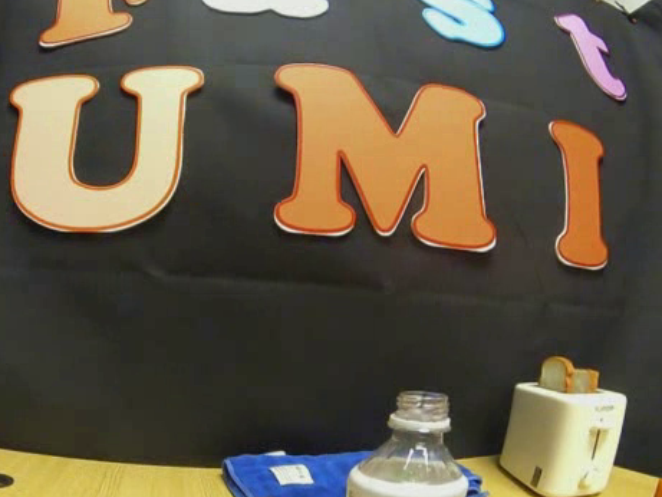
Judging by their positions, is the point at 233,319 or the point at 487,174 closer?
the point at 233,319

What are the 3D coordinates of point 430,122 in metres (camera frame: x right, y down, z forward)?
(0.178, -0.231, 0.729)

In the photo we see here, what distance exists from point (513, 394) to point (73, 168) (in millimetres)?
798

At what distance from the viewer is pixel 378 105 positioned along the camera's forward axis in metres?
0.720

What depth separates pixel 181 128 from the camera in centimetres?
62.4

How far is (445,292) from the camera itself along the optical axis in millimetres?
682

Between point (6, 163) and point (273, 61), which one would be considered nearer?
point (6, 163)

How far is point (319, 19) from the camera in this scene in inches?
29.58

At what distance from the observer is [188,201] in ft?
1.969

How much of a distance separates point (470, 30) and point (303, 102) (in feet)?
1.518

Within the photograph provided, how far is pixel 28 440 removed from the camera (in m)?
0.479

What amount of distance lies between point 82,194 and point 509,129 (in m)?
0.726

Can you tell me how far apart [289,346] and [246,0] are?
68.2 cm

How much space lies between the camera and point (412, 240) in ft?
2.222

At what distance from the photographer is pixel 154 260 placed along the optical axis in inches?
22.43

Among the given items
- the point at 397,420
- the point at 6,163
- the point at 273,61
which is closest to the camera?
the point at 397,420

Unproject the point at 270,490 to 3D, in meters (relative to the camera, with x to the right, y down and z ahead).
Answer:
(-0.049, 0.316, 0.467)

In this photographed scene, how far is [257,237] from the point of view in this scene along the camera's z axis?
615 mm

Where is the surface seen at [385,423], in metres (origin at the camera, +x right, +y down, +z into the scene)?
(0.097, 0.279, 0.635)

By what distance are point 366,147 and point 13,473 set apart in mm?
714

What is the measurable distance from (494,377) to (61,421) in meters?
0.668

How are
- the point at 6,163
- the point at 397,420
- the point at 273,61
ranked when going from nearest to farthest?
the point at 397,420
the point at 6,163
the point at 273,61

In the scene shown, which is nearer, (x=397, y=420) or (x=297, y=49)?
(x=397, y=420)
